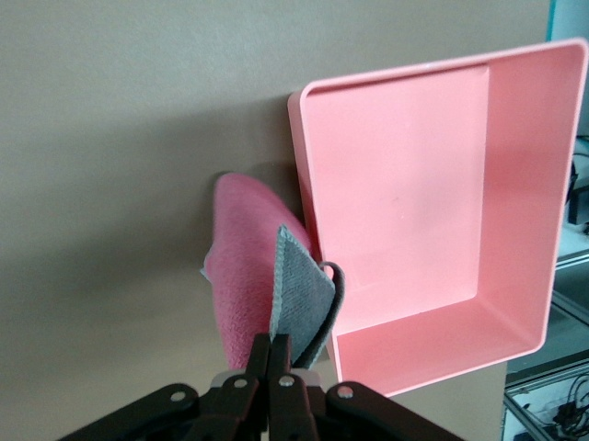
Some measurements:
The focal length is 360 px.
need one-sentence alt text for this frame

A black robot gripper holds a cloth beside an empty plastic bin on a plain surface.

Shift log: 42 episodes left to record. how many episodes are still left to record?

42 episodes

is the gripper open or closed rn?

Looks closed

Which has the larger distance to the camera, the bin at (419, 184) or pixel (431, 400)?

The farther one is pixel (431, 400).

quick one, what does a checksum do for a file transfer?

It lets you check that the received data matches what was sent, so corruption can be caught.

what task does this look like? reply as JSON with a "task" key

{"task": "moving a cloth into or out of a bin"}

